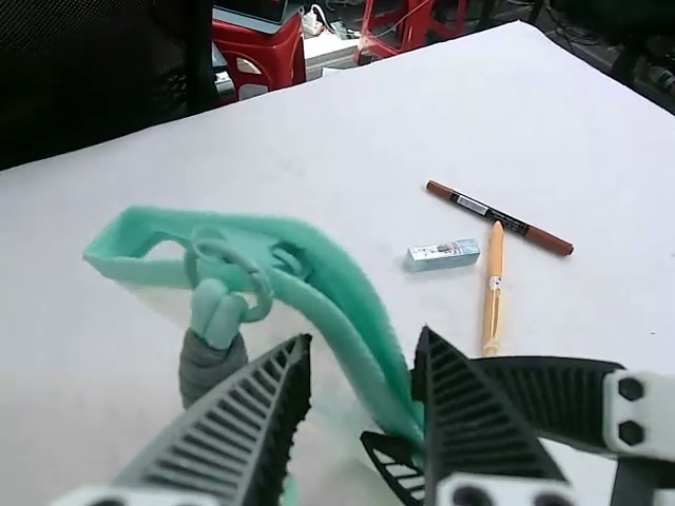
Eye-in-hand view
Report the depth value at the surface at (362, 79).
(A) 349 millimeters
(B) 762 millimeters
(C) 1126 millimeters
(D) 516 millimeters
(D)
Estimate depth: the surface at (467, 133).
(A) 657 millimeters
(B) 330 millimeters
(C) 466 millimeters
(C)
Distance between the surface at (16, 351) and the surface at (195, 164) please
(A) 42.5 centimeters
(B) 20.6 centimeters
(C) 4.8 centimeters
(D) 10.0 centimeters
(B)
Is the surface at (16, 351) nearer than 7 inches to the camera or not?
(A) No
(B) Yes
(A)
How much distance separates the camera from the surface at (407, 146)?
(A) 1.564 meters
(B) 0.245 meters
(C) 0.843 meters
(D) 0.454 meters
(D)
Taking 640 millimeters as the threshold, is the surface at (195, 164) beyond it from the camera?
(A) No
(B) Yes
(A)
